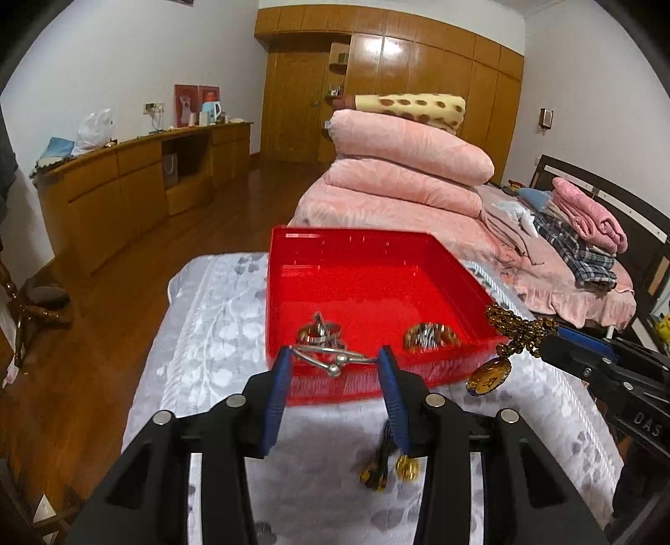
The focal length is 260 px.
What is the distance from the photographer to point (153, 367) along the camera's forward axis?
0.210 meters

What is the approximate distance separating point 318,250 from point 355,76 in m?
3.216

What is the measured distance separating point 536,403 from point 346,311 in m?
0.280

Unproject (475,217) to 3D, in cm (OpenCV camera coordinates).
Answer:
(57.3, -27.7, 91.6)

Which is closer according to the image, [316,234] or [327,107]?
[316,234]

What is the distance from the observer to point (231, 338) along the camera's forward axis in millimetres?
260

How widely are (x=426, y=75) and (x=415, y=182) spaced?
8.851ft

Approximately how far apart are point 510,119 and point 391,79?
1.666 m

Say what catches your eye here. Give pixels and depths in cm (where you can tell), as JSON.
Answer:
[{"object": "red box", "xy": [373, 252], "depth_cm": 39.7}, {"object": "silver bangle", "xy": [331, 356]}]

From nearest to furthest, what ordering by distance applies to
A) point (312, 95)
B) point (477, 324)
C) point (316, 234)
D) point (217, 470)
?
point (217, 470) < point (477, 324) < point (316, 234) < point (312, 95)

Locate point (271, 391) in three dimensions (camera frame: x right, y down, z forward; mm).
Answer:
(-23, 38, 85)

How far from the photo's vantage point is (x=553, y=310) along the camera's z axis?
0.780 metres

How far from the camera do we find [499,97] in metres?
2.130

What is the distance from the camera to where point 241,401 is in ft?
0.249

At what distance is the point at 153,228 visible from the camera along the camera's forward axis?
4.567 ft

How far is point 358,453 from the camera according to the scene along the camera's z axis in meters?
0.180

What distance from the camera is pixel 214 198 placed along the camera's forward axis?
1.942 m

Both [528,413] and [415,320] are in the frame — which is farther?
[415,320]
